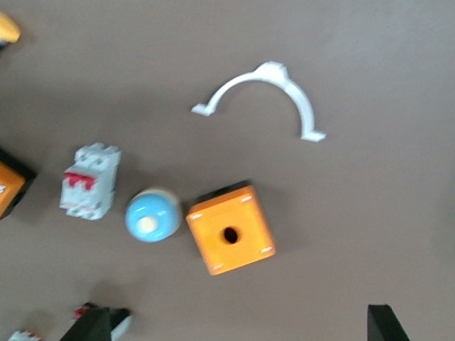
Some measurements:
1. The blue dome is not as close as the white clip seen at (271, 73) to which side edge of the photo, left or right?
right
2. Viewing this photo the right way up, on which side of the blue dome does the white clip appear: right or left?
right
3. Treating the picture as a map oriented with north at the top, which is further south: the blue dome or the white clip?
the blue dome
